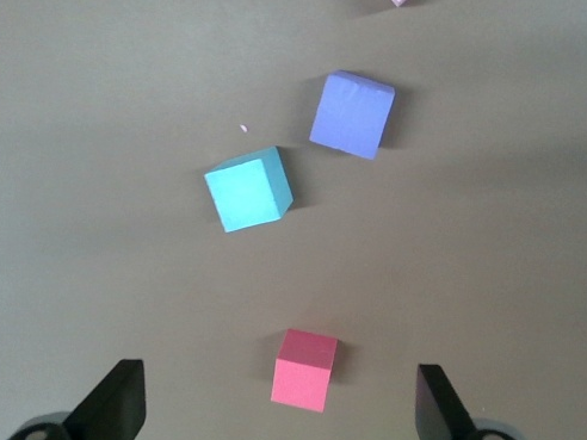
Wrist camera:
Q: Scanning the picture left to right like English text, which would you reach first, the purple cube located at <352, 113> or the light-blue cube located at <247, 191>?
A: The light-blue cube
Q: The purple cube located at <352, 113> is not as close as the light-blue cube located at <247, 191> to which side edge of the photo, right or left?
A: Left
